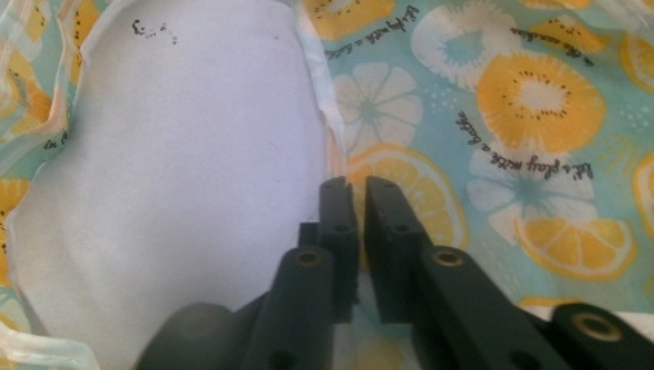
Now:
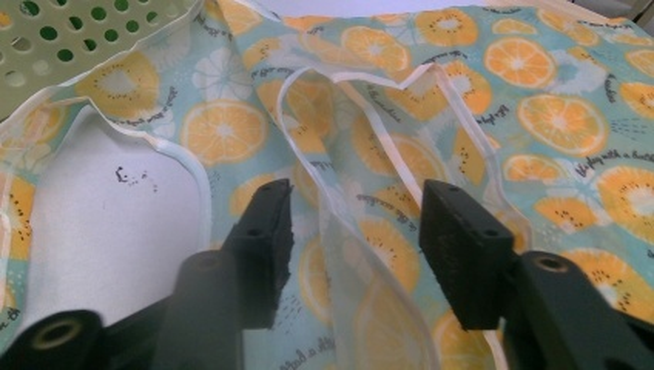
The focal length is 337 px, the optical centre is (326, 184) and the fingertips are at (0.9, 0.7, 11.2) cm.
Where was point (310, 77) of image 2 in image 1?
out of view
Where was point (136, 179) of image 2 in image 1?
[154, 31]
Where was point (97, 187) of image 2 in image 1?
[112, 39]
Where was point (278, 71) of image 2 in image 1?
out of view
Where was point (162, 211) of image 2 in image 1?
[182, 63]
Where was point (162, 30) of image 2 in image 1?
out of view
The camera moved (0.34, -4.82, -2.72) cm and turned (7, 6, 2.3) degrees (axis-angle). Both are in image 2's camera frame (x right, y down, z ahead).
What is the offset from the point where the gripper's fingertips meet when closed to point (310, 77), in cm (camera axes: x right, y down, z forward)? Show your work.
Match in image 1: out of view, so can't triangulate
Depth by eye ≈ 20.2 cm
Right of the camera = (x − centre x) × depth ÷ focal length = (310 − 326) × 20.2 ÷ 337 = -1.0 cm
Down from the camera = (y − centre y) × depth ÷ focal length = (77 − 184) × 20.2 ÷ 337 = -6.4 cm
From the fingertips = (right, down, depth) − fingertips = (-1.0, -6.4, 20.2) − (0.9, 0.7, 11.2) = (-1.9, -7.1, 9.0) cm
Would closing now pinch that exact spot? no
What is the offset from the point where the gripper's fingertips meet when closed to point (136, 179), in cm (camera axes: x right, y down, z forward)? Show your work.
Match in image 1: (154, 31)
Lens distortion: small
Without the rotation = (154, 31) rotated by (-7, -6, -2.3) degrees = (111, 78)
Disparity in y = 78 − 179 = -101 px
Pixels from centre = 78 − 184 = -106 px
Depth = (focal length × move down − pixels from centre × move ahead) ÷ disparity = (337 × (-4.82) − (-106) × (-2.72)) ÷ (-101) = (-1624.34 − 288.32) ÷ (-101) = -1912.66 ÷ (-101) = 18.9 cm
Right of the camera = (x − centre x) × depth ÷ focal length = (136 − 326) × 18.9 ÷ 337 = -10.7 cm
Down from the camera = (y − centre y) × depth ÷ focal length = (179 − 184) × 18.9 ÷ 337 = -0.3 cm
From the fingertips = (right, down, depth) − fingertips = (-10.7, -0.3, 18.9) − (0.9, 0.7, 11.2) = (-11.6, -1.0, 7.7) cm
Would closing now pinch that exact spot? no
